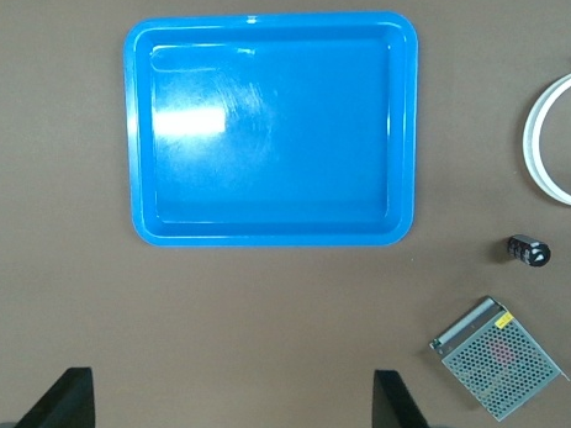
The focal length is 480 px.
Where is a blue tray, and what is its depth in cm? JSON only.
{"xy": [271, 123], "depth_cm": 58.1}
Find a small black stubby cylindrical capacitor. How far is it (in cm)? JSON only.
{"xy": [525, 248], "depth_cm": 54.9}
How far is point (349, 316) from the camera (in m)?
0.613
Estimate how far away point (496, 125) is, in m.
0.571
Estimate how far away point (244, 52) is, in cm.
57.0
